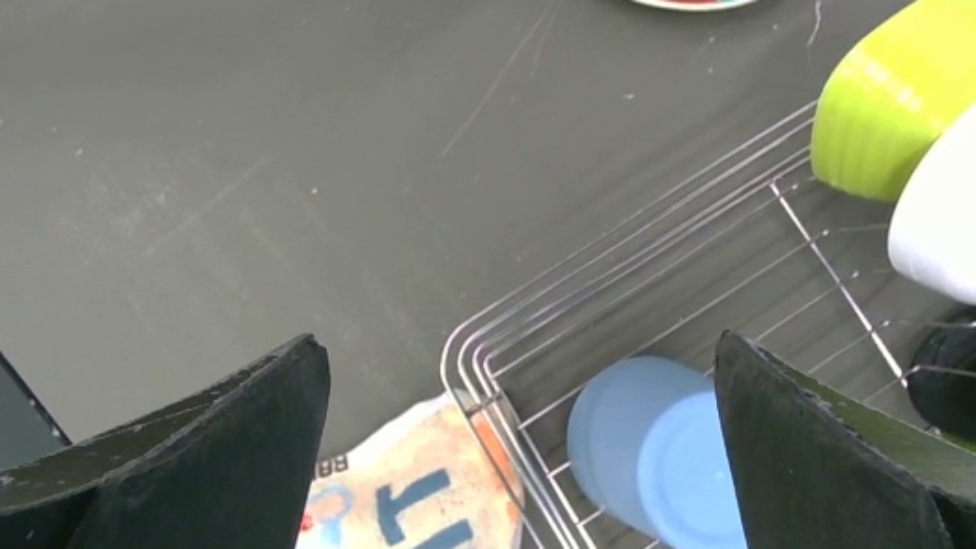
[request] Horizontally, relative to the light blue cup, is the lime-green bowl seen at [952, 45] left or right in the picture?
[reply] Right
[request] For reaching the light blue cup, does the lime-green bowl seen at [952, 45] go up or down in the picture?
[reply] Down
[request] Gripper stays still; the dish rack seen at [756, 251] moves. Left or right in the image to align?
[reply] Left
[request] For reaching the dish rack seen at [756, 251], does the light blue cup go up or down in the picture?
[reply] Up
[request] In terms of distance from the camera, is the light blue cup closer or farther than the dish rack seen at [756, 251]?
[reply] Closer
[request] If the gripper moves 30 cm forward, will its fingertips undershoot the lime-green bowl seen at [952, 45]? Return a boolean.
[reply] False
